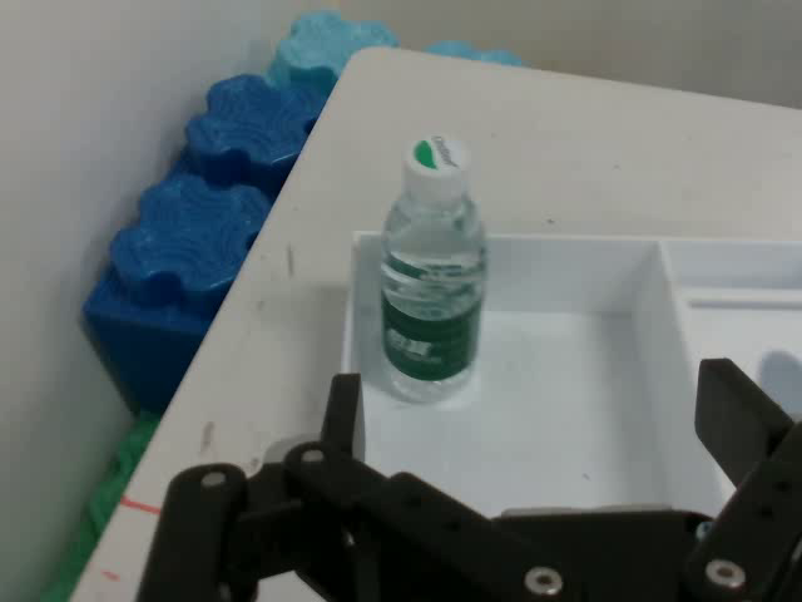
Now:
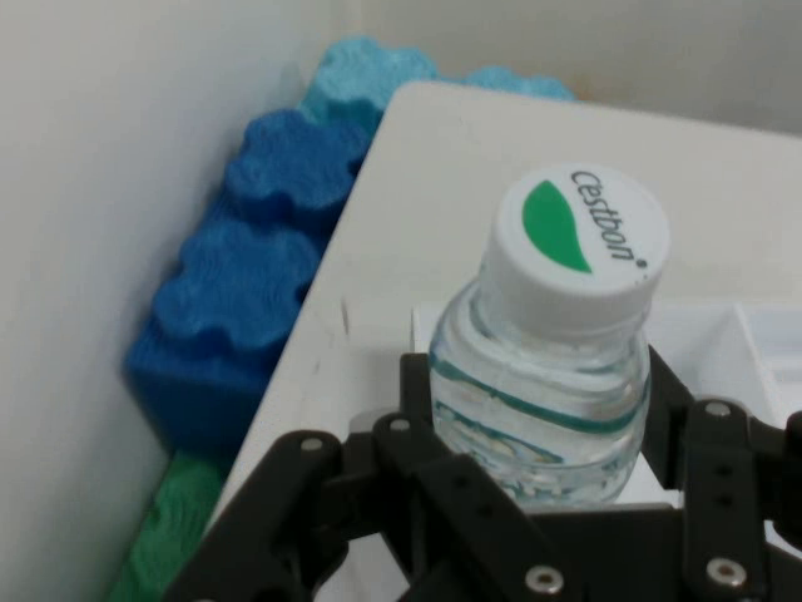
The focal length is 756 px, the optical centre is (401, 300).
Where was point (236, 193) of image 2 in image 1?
[195, 151]
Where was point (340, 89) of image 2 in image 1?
[302, 58]
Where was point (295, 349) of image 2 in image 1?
[240, 288]
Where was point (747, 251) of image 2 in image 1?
[682, 201]
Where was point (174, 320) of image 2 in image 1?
[128, 266]
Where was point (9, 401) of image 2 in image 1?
out of view
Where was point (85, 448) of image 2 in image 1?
[43, 391]
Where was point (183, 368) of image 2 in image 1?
[138, 314]
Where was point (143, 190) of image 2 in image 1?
[100, 142]
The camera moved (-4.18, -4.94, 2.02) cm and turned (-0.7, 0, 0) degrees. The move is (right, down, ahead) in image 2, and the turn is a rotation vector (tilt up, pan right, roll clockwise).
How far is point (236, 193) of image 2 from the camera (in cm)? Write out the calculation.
Match in image 1: (195, 151)
Lens distortion: small
Without the rotation = (195, 151) rotated by (0.7, 0, 0) degrees = (194, 141)
Shift in y = 141 - 193 = -52 px
Pixels from centre = 141 - 300 = -159 px
Depth = (focal length * move down - pixels from centre * move ahead) / shift = (756 * (-4.94) - (-159) * 2.02) / (-52) = (-3734.64 - (-321.18)) / (-52) = -3413.46 / (-52) = 65.6 cm
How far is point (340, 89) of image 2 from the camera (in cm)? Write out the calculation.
Match in image 1: (302, 58)
Lens distortion: small
Without the rotation = (302, 58) rotated by (0.7, 0, 0) degrees = (302, 48)
Shift in y = 48 - 89 = -41 px
Pixels from centre = 48 - 300 = -252 px
Depth = (focal length * move down - pixels from centre * move ahead) / shift = (756 * (-4.94) - (-252) * 2.02) / (-41) = (-3734.64 - (-509.04)) / (-41) = -3225.6 / (-41) = 78.7 cm
